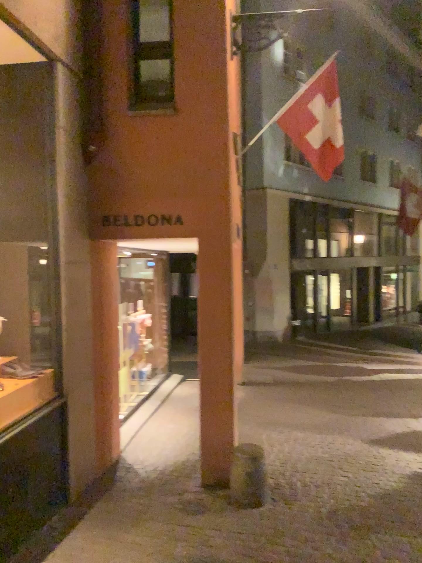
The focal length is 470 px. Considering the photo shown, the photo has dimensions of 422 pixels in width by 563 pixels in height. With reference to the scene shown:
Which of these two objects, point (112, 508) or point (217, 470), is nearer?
point (112, 508)

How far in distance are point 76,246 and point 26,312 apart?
0.63 m

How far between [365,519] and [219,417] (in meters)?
1.33

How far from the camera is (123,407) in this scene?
4965 mm

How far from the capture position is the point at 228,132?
3891 mm

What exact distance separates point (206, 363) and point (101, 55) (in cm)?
275

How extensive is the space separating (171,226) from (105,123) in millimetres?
1034

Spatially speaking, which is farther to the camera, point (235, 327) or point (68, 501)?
point (235, 327)

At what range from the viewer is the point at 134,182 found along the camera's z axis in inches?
157

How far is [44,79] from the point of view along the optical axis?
3529mm

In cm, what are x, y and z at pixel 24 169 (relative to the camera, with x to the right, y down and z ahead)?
(-140, -80, 353)

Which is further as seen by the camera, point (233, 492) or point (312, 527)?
point (233, 492)

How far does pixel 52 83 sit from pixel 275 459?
153 inches

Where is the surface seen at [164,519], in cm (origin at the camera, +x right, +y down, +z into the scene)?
(-33, 176, 340)

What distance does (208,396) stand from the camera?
4109 mm

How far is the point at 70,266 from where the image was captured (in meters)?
3.59

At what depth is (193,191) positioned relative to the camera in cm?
394

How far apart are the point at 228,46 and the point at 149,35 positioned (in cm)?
76

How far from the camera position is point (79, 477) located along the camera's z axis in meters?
3.66

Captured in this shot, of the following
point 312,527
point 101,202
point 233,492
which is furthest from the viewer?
point 101,202

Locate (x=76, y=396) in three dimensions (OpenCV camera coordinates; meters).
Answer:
(-1.04, 0.94, 3.65)

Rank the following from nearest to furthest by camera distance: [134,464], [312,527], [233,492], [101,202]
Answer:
[312,527]
[233,492]
[101,202]
[134,464]

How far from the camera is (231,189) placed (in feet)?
12.8
